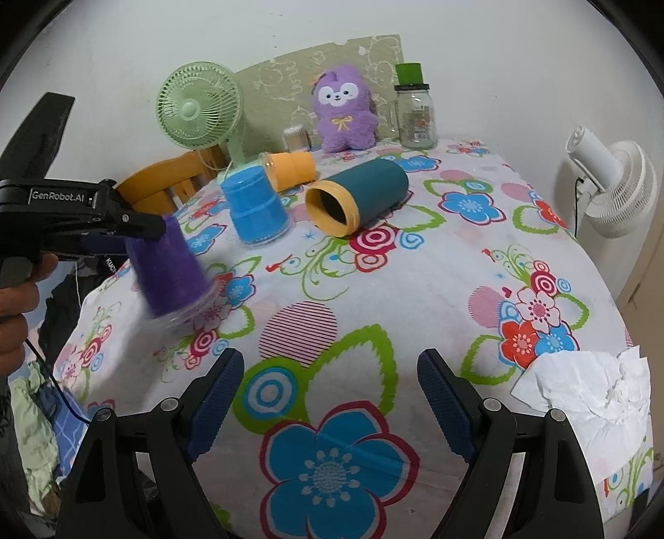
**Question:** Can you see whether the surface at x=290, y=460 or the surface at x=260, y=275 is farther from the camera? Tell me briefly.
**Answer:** The more distant is the surface at x=260, y=275.

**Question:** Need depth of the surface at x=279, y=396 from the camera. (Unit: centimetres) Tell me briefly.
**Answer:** That's 14.7 cm.

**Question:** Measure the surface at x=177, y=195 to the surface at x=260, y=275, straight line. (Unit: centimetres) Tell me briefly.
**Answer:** Around 82.3 cm, point to point.

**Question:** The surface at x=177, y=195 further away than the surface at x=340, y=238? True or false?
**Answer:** True

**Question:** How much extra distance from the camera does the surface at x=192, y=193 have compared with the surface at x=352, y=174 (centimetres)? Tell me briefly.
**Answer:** I'd say 50.6 cm.

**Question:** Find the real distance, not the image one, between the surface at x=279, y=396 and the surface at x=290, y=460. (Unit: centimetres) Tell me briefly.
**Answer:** My estimate is 4.3 cm.

